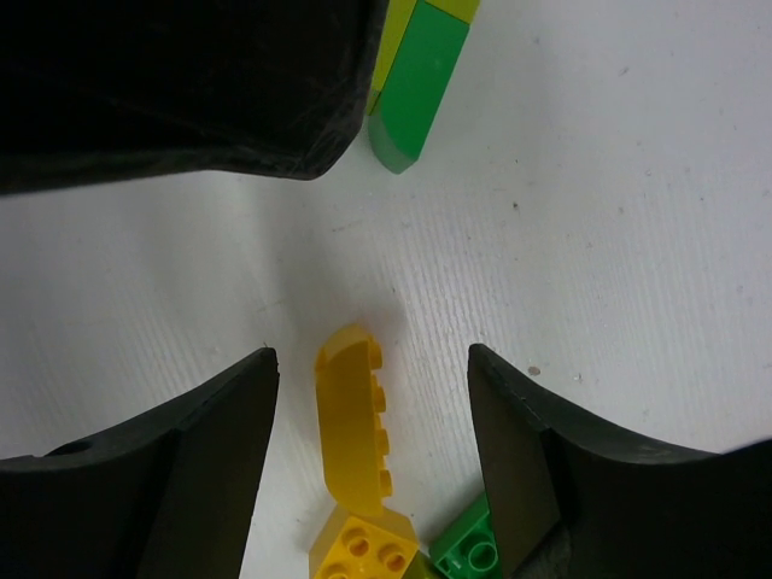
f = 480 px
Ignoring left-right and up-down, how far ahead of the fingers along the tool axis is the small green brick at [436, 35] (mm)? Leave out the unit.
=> 76
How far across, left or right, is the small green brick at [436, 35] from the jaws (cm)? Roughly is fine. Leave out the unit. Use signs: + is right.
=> 2
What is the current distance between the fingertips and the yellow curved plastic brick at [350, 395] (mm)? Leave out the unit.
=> 18
